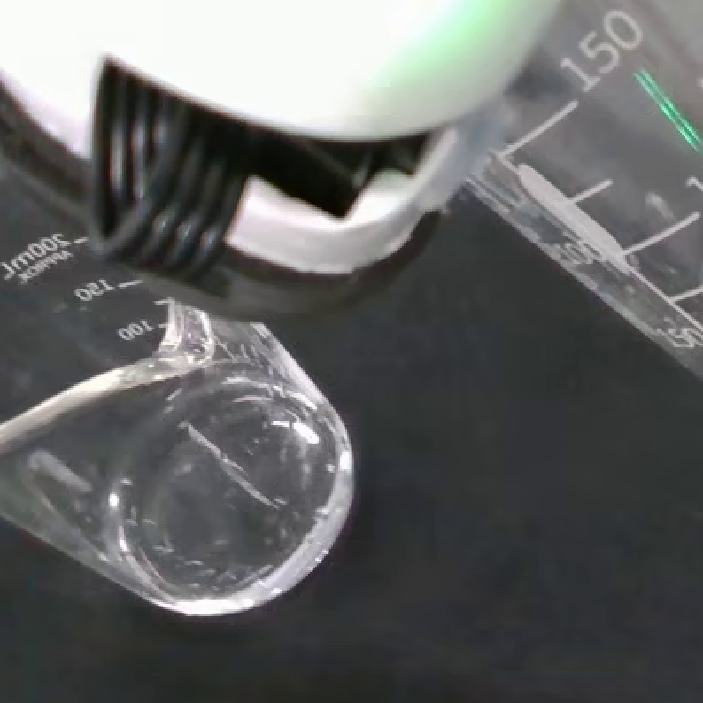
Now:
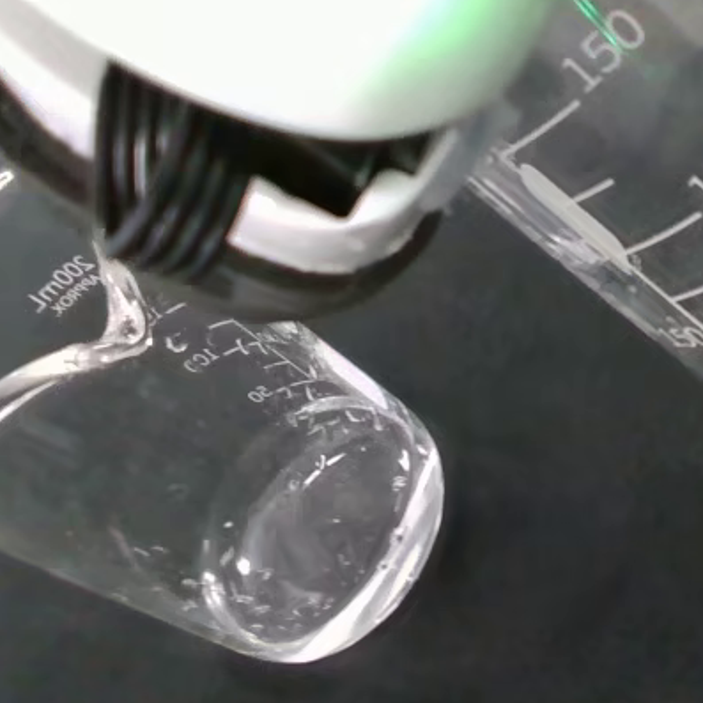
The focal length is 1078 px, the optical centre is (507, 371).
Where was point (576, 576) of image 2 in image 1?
[476, 565]
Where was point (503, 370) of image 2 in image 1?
[408, 375]
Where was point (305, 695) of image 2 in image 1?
[213, 646]
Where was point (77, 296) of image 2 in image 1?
[44, 267]
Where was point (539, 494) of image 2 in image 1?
[443, 492]
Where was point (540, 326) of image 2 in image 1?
[444, 341]
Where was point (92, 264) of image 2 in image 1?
[69, 242]
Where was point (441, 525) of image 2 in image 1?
[351, 509]
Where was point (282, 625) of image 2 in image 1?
[210, 587]
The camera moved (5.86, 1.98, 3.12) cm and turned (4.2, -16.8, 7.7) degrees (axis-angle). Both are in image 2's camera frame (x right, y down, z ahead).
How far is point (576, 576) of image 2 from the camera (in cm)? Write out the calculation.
In image 1: (476, 565)
Lens distortion: small
Without the rotation = (476, 565) rotated by (-4.2, 16.8, -7.7) degrees = (834, 638)
Disparity in x = 834 - 576 = 258 px
Pixels from centre = 834 - 507 = 327 px
Depth = (focal length · move right - pixels from centre · move ahead) / disparity = (1078 · 5.86 - 327 · 3.12) / 258 = (6317.08 - 1020.24) / 258 = 5296.84 / 258 = 20.5 cm
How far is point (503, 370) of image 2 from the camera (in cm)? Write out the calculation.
In image 1: (408, 375)
Lens distortion: small
Without the rotation = (408, 375) rotated by (-4.2, 16.8, -7.7) degrees = (734, 447)
Disparity in x = 734 - 503 = 231 px
Pixels from centre = 734 - 507 = 227 px
Depth = (focal length · move right - pixels from centre · move ahead) / disparity = (1078 · 5.86 - 227 · 3.12) / 231 = (6317.08 - 708.24) / 231 = 5608.84 / 231 = 24.3 cm
